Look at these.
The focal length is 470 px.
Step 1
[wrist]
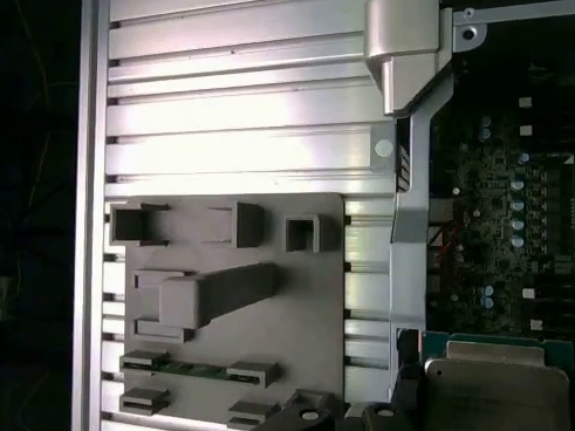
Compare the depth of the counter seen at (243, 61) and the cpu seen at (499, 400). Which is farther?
the counter
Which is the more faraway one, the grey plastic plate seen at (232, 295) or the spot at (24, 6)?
the spot at (24, 6)
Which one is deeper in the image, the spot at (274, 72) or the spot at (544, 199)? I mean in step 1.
the spot at (274, 72)
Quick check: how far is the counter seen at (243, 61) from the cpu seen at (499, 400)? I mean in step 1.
34.7 centimeters
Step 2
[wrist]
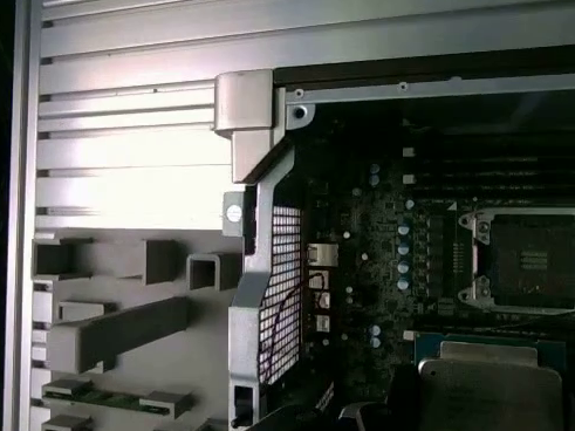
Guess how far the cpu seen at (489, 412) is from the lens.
12.7 centimeters
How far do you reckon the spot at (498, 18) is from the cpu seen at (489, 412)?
29.6 centimeters
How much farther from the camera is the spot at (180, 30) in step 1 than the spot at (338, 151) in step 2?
9.6 centimeters
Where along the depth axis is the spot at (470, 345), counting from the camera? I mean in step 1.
12.9 centimeters
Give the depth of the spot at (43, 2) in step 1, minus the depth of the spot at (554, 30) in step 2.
125.4 centimeters
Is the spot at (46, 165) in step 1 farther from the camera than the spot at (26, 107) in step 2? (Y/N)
Y
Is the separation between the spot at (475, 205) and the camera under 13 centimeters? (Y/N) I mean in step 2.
N
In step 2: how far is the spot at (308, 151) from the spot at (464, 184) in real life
12.8 centimeters
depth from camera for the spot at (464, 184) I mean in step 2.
30.7 centimeters
